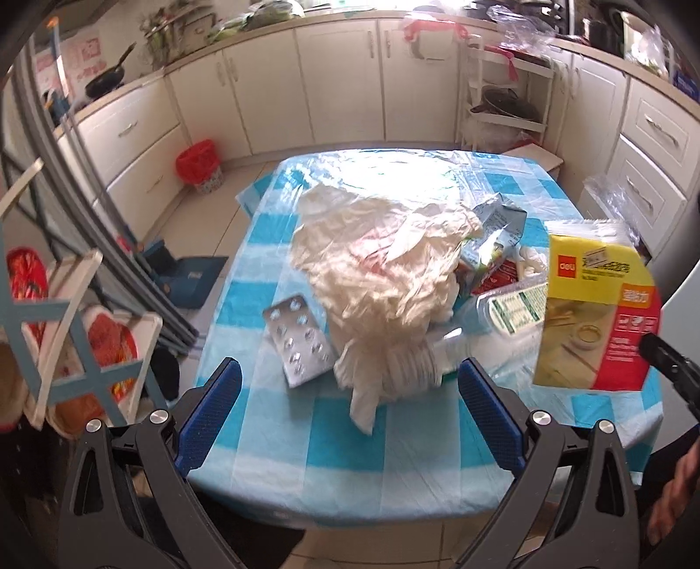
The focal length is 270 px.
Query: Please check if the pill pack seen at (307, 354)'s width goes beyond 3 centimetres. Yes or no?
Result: Yes.
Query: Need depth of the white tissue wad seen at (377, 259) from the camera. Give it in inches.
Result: 7.6 inches.
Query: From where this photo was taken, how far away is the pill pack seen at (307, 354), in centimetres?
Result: 22.1 centimetres.
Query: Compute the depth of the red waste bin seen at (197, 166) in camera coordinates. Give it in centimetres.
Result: 114.2 centimetres.
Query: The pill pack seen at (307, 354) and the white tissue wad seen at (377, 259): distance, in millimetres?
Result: 99 millimetres.
